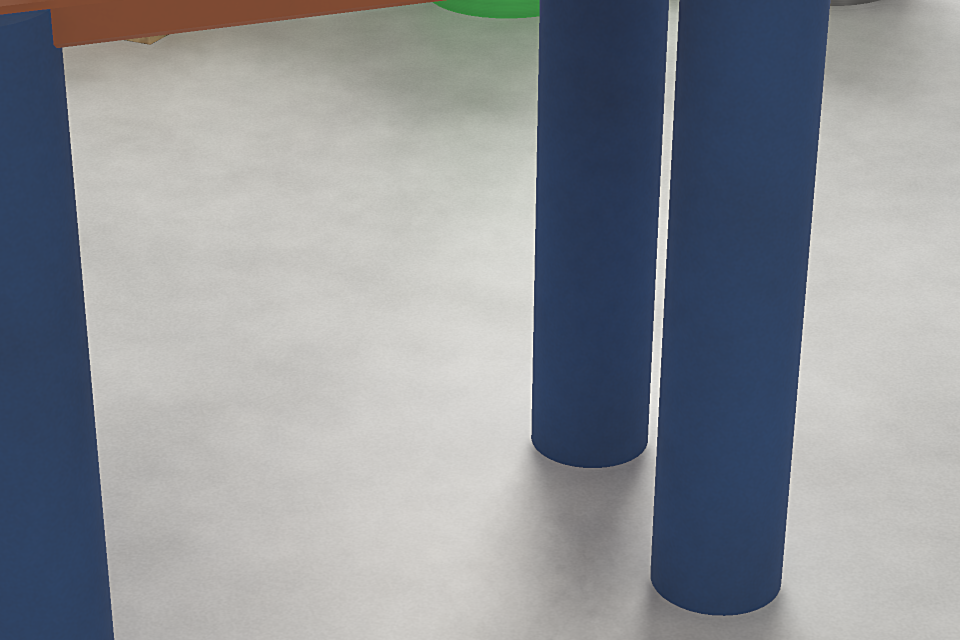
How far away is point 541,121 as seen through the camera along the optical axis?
0.464 metres

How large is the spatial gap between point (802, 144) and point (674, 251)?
1.33 inches

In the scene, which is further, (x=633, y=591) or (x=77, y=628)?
(x=633, y=591)

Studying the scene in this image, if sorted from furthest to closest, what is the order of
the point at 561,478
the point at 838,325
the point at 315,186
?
the point at 315,186
the point at 838,325
the point at 561,478

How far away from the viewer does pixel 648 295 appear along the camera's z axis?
48.0cm

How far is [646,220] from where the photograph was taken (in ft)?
1.541

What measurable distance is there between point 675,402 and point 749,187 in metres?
0.051

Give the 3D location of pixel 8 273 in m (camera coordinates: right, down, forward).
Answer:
(-0.077, -0.008, 0.345)

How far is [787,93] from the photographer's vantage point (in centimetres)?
38.9

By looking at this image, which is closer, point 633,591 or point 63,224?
point 63,224

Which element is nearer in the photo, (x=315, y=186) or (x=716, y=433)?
(x=716, y=433)

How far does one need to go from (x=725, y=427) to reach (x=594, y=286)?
6.4cm

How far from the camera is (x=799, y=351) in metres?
0.422

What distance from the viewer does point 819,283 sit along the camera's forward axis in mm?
582

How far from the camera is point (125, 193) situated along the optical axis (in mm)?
635

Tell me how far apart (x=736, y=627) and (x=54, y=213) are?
172mm

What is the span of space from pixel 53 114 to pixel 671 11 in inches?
18.78

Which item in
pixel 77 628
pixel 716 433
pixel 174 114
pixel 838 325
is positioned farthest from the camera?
pixel 174 114

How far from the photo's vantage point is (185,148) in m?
0.667

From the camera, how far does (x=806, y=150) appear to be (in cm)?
39.8

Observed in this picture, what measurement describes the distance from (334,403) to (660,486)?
111 millimetres

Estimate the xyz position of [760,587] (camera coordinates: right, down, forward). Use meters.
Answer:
(0.058, 0.056, 0.440)

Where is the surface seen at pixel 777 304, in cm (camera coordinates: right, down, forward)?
(5.8, -0.3, 40.9)
